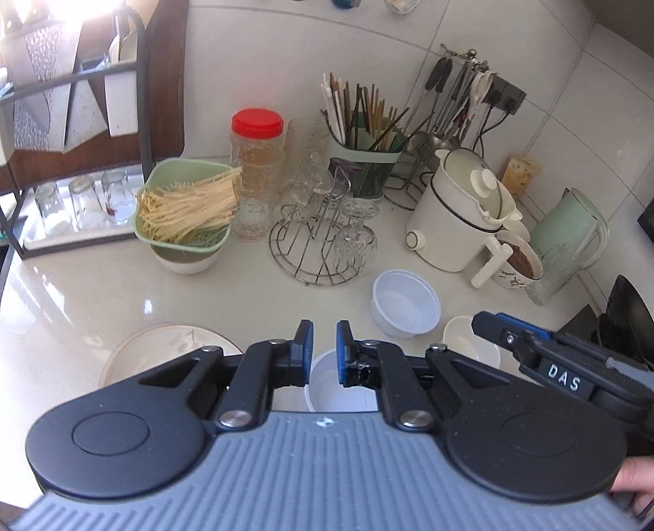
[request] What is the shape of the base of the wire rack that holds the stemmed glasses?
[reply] Round
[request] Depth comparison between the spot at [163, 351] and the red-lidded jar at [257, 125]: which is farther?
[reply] red-lidded jar
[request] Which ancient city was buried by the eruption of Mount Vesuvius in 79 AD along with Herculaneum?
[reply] Pompeii
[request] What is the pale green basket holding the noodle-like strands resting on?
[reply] The pale green basket is resting on a white bowl.
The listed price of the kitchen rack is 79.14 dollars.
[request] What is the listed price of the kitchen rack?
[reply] 79.14 dollars
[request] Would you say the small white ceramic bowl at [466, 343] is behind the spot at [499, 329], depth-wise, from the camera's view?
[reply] Yes
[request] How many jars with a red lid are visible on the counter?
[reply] One jar
